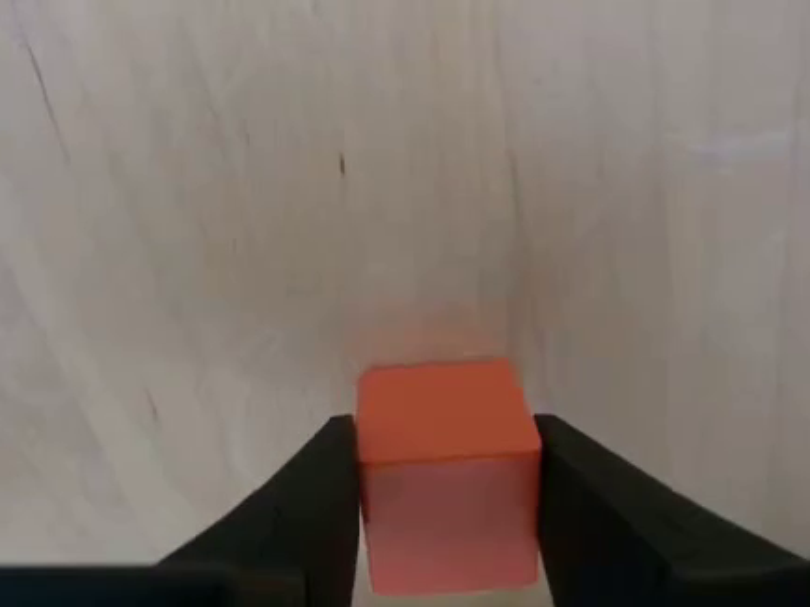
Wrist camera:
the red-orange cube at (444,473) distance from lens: 8.7 cm
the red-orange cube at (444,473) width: 2.6 cm
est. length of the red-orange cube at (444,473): 3.9 cm
